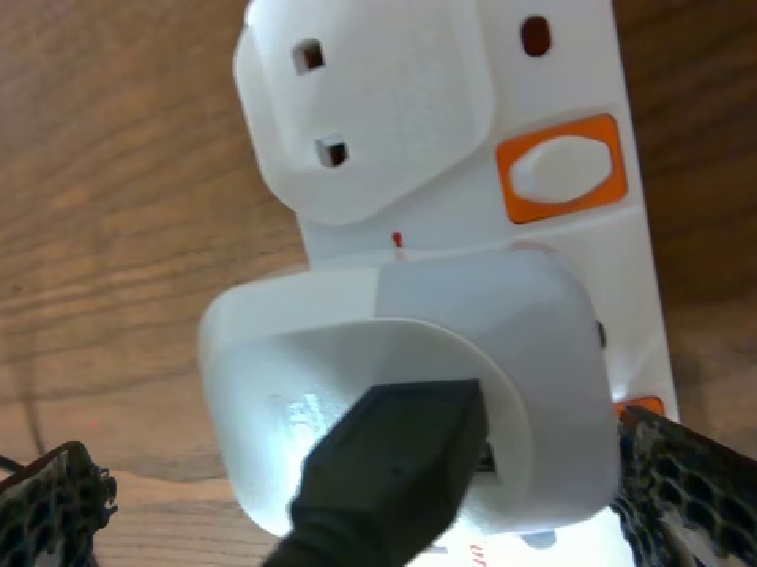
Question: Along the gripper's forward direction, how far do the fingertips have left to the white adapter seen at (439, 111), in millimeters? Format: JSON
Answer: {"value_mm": 24}

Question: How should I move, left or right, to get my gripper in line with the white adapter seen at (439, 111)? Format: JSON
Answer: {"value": "right"}

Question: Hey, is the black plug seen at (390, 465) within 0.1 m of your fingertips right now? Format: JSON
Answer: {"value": true}

